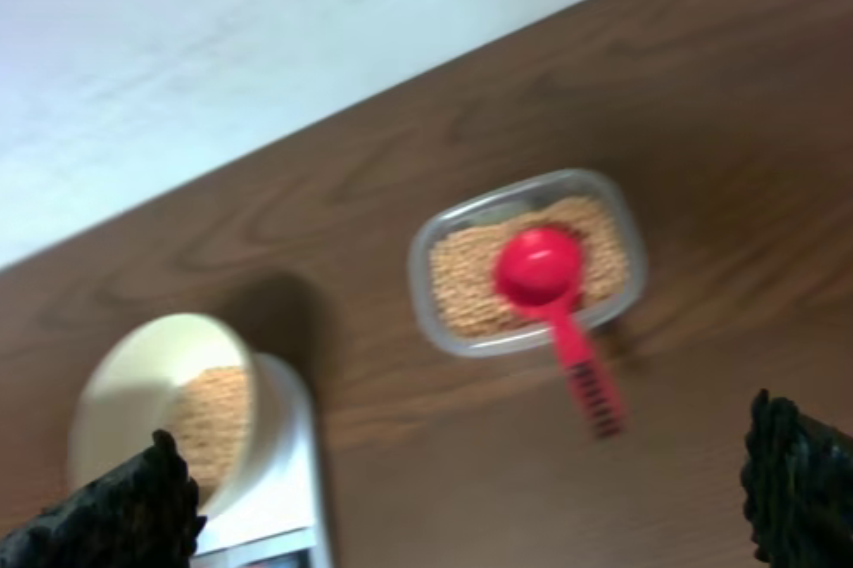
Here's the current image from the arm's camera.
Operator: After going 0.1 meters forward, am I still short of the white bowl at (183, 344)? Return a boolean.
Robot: true
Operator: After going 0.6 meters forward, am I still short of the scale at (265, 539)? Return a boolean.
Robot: false
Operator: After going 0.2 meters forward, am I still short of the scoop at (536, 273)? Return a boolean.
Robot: true
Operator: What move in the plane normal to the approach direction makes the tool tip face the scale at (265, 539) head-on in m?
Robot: left: 0.148 meters and down: 0.308 meters
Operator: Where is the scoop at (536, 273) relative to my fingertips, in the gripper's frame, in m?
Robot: right: 0.061 meters, down: 0.099 meters and forward: 0.294 meters
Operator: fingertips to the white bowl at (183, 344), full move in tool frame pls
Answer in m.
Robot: left: 0.227 meters, down: 0.183 meters and forward: 0.331 meters
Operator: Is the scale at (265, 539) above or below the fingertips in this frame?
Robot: below
